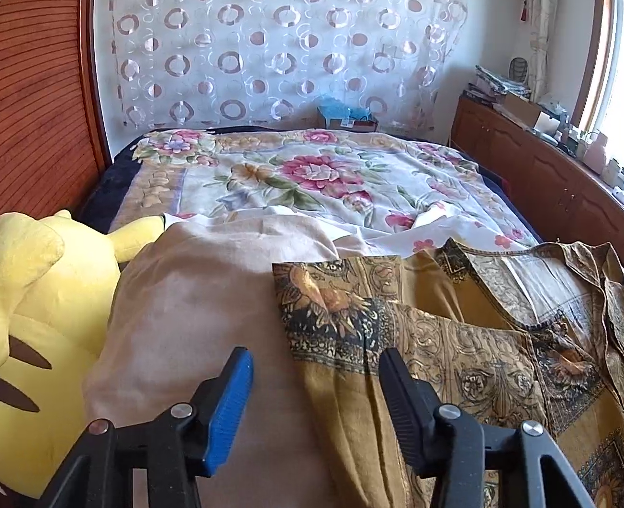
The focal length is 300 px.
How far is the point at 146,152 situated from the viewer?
0.862m

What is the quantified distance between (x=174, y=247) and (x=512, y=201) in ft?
5.877

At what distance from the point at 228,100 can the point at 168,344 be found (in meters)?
1.824

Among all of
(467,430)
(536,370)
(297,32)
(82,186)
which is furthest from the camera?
(297,32)

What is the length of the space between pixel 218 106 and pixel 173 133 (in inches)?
29.09

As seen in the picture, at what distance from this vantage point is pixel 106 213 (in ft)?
1.936

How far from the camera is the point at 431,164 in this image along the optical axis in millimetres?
1099

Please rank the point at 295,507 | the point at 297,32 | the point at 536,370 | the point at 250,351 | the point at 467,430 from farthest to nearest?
the point at 297,32 → the point at 536,370 → the point at 250,351 → the point at 295,507 → the point at 467,430

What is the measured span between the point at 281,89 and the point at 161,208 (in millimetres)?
1325

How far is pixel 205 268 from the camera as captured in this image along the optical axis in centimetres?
15.5

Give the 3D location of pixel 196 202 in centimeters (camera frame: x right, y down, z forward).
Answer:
(-29.1, -13.6, 70.4)

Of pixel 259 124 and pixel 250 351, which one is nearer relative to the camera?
pixel 250 351

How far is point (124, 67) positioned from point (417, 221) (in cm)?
185.9

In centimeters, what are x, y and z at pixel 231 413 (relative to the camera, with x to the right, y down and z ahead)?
(-2.6, 5.1, 8.4)

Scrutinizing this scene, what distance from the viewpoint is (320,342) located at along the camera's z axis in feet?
0.399

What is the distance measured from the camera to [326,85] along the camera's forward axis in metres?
1.633

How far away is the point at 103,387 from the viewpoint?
4.22 inches

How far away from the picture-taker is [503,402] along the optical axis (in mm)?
137

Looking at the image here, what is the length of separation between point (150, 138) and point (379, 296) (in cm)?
111.8

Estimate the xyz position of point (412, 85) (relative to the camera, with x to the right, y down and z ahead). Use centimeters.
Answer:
(65.1, -112.4, 164.7)

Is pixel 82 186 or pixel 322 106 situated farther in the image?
pixel 322 106

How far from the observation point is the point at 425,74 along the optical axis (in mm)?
1588

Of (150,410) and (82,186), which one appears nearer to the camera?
(150,410)
